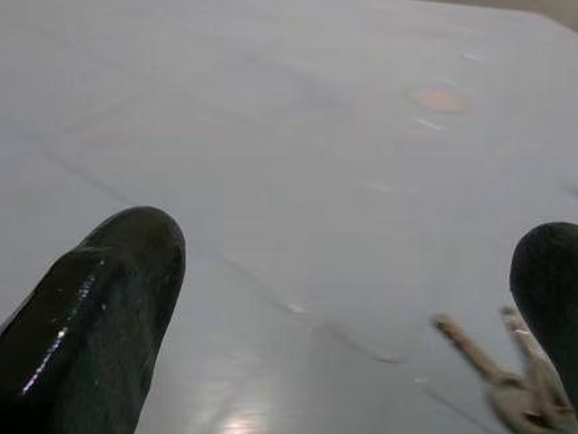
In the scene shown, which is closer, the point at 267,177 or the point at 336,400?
the point at 336,400

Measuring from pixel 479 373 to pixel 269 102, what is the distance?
254 mm

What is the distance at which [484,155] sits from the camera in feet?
1.17

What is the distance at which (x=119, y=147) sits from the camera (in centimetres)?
30.5

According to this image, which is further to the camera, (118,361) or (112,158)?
(112,158)

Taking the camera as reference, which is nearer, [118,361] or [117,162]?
[118,361]

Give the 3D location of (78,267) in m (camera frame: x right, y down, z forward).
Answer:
(-0.028, 0.007, 0.074)

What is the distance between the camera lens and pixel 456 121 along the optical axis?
405mm

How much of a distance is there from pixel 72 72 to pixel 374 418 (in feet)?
1.09

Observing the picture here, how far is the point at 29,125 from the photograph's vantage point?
1.031 feet

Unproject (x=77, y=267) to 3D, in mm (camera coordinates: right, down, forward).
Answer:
(-28, 7, 74)

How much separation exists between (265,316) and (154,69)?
27.6 cm

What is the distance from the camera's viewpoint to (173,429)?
6.49 inches

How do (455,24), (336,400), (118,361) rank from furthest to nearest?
(455,24)
(336,400)
(118,361)

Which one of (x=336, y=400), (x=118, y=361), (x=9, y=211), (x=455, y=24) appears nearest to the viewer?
(x=118, y=361)

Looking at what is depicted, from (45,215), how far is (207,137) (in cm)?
11.4

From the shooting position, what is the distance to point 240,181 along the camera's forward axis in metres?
0.29

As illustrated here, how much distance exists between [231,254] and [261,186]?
61 millimetres

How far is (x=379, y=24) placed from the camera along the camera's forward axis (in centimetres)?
67.3

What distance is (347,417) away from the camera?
0.17 meters

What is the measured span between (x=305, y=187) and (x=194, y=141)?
0.08 metres

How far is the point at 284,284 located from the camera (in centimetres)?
22.5

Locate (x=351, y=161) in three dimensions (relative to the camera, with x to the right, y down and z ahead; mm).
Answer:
(39, -34, 327)
